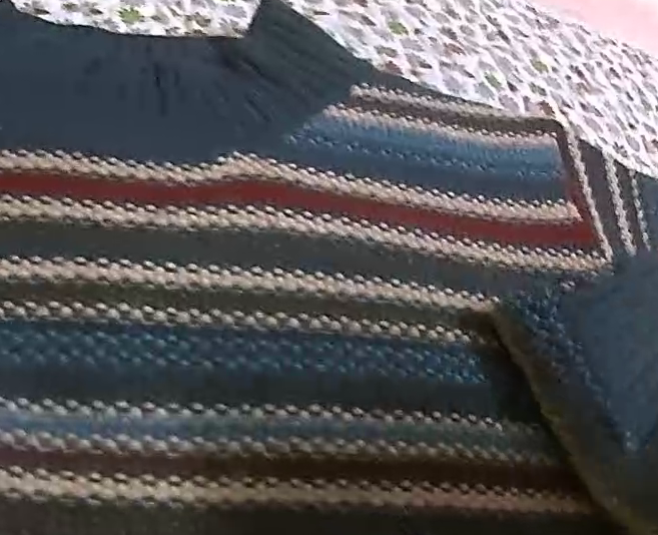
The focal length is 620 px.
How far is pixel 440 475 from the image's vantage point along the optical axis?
0.19 metres

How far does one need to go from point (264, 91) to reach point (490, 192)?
0.340 ft

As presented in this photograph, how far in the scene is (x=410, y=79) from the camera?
0.32 m

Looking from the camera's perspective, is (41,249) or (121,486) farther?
(41,249)

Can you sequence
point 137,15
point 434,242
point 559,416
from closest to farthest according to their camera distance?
point 559,416 < point 434,242 < point 137,15

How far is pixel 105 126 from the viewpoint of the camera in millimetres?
221

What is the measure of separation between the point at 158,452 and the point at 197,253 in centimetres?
6.9

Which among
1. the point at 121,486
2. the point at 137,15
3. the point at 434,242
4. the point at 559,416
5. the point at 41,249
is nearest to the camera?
the point at 121,486

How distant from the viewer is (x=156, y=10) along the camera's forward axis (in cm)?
29.0

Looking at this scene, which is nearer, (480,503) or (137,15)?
(480,503)

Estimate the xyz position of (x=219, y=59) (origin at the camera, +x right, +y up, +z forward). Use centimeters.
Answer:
(-4.3, 9.3, 26.1)

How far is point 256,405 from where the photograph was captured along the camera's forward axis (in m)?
0.18

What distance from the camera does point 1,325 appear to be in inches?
6.64

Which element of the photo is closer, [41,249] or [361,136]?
[41,249]

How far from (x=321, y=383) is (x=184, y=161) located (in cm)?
9.5

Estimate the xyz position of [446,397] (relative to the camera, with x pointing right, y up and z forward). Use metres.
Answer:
(0.041, -0.042, 0.205)

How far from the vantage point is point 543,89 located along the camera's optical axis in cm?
35.9

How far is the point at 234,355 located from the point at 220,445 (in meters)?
0.03

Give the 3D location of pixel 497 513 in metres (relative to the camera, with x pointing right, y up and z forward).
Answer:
(0.060, -0.077, 0.190)

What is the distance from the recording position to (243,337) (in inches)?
7.60

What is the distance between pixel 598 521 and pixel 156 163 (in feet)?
0.68

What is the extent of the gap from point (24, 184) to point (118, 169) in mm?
34

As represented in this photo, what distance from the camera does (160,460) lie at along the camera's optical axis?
0.534ft
